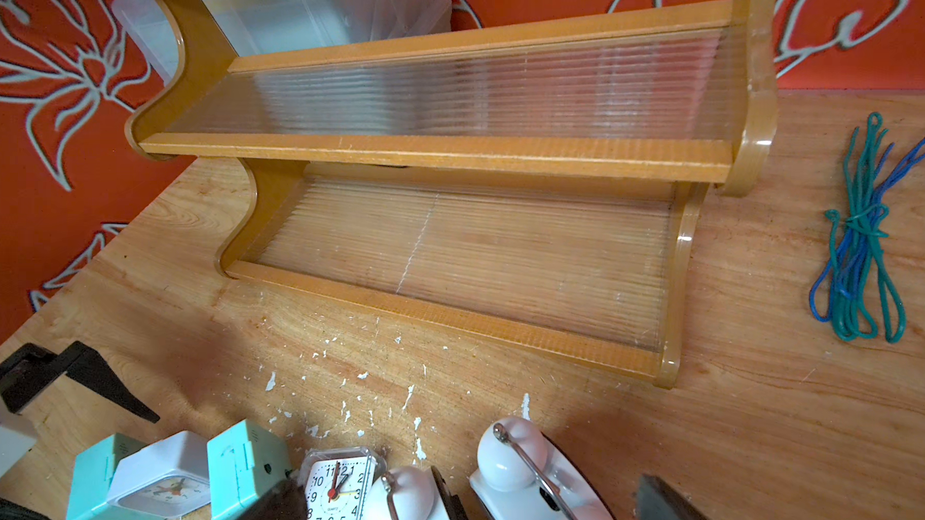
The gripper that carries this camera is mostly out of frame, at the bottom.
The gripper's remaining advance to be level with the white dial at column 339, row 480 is 11.4 centimetres.
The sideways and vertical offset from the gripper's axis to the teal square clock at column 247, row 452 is 16.1 centimetres to the left and 11.6 centimetres down.
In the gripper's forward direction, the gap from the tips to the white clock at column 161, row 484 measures 11.2 centimetres.
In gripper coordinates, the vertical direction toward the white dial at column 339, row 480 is down.
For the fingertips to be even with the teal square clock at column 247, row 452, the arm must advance 11.4 centimetres.
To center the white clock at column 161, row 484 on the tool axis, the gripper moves 23.4 centimetres to the left and 14.6 centimetres down.
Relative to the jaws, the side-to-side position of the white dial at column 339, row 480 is 9.8 centimetres to the left.
